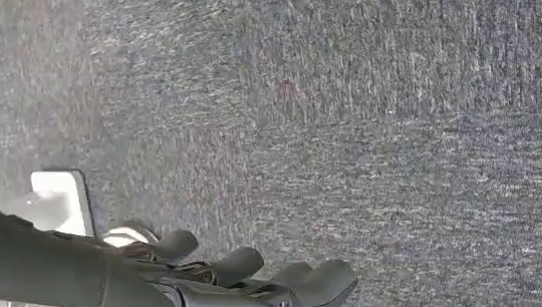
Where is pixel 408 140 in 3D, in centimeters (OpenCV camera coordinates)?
(20.9, -2.0, 67.3)

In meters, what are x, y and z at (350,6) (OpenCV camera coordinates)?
(0.121, -0.226, 0.676)

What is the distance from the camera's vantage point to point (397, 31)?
65.0cm

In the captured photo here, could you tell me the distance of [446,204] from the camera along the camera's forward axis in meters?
0.664

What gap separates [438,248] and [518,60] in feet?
0.966

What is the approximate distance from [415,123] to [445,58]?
0.101 metres

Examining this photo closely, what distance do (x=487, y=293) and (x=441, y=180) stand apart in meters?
0.183

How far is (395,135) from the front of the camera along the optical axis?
2.236 ft

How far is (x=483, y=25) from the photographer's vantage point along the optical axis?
0.592 m

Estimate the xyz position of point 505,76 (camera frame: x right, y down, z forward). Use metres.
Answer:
(0.310, -0.102, 0.592)

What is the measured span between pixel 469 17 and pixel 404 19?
8.7 centimetres

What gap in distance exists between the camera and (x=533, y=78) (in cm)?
57.7

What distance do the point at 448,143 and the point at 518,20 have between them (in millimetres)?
181

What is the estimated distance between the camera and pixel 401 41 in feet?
2.129

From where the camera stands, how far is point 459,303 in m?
0.684

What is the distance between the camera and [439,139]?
0.651m

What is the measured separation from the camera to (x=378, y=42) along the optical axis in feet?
2.186
